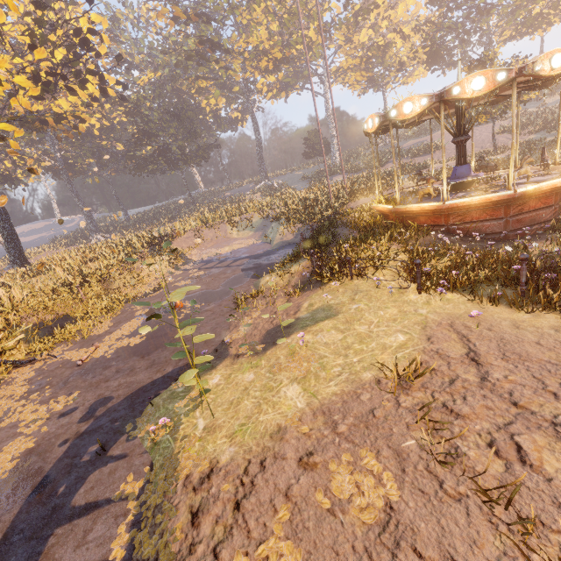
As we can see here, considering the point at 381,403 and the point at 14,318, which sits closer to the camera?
the point at 381,403

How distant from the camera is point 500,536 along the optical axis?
8.53ft

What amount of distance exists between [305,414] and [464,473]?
7.04 ft

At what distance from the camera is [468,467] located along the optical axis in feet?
10.5

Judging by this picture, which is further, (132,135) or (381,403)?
(132,135)

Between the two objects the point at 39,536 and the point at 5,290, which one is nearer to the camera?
the point at 39,536

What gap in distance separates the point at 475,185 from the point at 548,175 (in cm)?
239

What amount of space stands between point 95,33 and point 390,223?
2673cm

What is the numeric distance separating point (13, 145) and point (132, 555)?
16811 mm

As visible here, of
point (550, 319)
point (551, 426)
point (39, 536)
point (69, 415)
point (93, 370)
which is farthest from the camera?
point (93, 370)

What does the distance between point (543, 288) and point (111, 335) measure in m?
13.2

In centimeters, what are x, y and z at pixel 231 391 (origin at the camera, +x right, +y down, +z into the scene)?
(-101, 231, 584)

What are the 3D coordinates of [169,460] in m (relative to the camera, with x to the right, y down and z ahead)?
(-1.81, 2.95, 4.59)

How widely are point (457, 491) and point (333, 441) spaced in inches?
57.8

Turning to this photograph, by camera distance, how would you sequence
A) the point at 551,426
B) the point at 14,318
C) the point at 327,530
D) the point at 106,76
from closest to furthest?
the point at 327,530 < the point at 551,426 < the point at 14,318 < the point at 106,76

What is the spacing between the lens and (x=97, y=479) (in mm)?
4840

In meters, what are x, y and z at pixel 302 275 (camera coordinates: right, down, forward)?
(0.89, -0.19, 11.17)

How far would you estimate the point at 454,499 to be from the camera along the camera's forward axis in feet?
9.68

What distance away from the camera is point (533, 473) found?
9.82ft

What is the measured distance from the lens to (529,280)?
6.04 metres

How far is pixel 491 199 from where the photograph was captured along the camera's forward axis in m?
9.61

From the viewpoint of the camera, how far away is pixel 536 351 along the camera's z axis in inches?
178

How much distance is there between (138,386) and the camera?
7.20 metres
